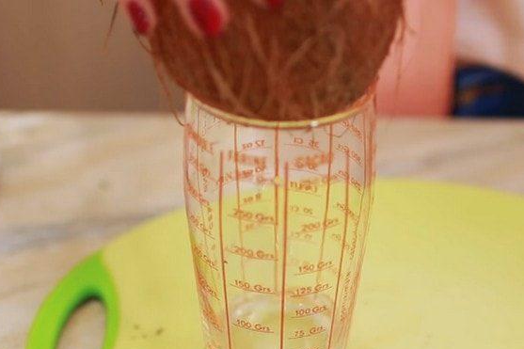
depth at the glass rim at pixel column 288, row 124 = 55cm.
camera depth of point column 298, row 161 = 58cm.
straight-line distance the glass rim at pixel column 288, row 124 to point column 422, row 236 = 28cm.
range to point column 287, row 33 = 52cm.
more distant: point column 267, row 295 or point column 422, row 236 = Point column 422, row 236.
